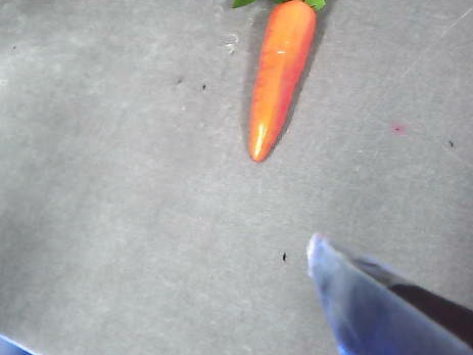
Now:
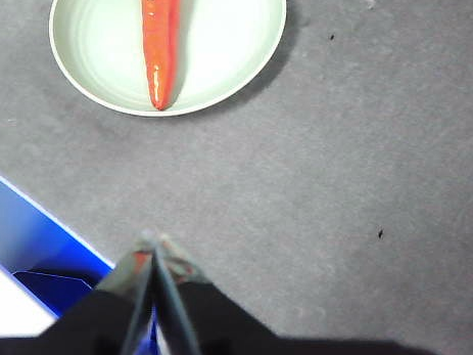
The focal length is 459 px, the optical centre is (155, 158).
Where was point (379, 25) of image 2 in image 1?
[242, 65]
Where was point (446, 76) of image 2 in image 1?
[310, 95]
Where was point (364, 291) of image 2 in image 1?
[282, 318]
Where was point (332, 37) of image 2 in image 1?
[204, 86]
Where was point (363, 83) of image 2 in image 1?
[239, 121]
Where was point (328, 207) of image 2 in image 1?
[233, 245]
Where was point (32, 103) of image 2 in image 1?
out of view
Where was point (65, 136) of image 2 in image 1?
out of view
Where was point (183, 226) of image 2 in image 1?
[106, 301]
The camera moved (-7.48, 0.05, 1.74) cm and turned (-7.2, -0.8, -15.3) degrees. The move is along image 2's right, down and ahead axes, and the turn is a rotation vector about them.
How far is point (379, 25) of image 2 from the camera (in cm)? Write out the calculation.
Same point in image 1: (242, 65)
Lens distortion: small
With the camera's turn undone = (242, 65) rotated by (7.2, 0.8, 15.3) degrees = (281, 32)
Disparity in x = 281 - 379 = -98 px
Pixels from centre = 281 - 155 = 126 px
Depth = (focal length * move right - pixels from centre * move ahead) / disparity = (459 * (-7.48) - 126 * 1.74) / (-98) = (-3433.32 - 219.24) / (-98) = -3652.56 / (-98) = 37.3 cm
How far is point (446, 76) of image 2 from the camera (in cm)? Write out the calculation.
Same point in image 1: (310, 95)
Lens distortion: small
With the camera's turn undone = (310, 95) rotated by (7.2, 0.8, 15.3) degrees = (339, 81)
Disparity in x = 339 - 446 = -107 px
Pixels from centre = 339 - 155 = 184 px
Depth = (focal length * move right - pixels from centre * move ahead) / disparity = (459 * (-7.48) - 184 * 1.74) / (-107) = (-3433.32 - 320.16) / (-107) = -3753.48 / (-107) = 35.1 cm
